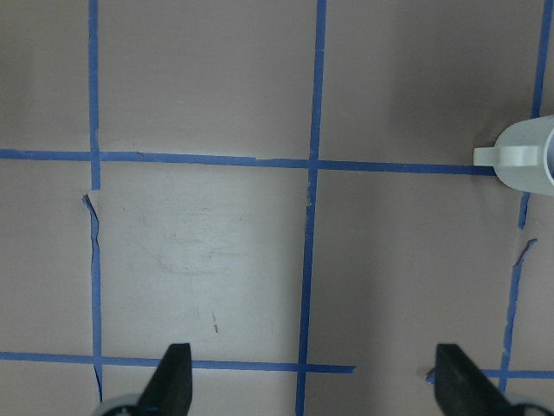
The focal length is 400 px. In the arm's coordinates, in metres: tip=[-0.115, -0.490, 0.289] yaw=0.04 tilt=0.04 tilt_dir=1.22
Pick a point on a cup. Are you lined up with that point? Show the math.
Cup: at (520, 158)
Spot straight below the gripper: (288, 240)
Offset right in the image ≈ 0.209 m
Offset up in the image ≈ 0.083 m
Image right, in the arm's axes = (cos(yaw), sin(yaw)) = (cos(0.04), sin(0.04)) = (0.999, 0.040)
Image up, in the arm's axes = (-sin(yaw), cos(yaw)) = (-0.040, 0.999)
Move = offset right * image right + offset up * image up = 0.209 * (0.999, 0.040) + 0.083 * (-0.040, 0.999) = (0.205, 0.091) m
New position = tip + move = (-0.115, -0.490) + (0.205, 0.091) = (0.090, -0.399) m
Length of the move = sqrt(0.205^2 + 0.091^2) = 0.224 m
Lined up (within 0.02 m)? 0.224 >= 0.02, so no
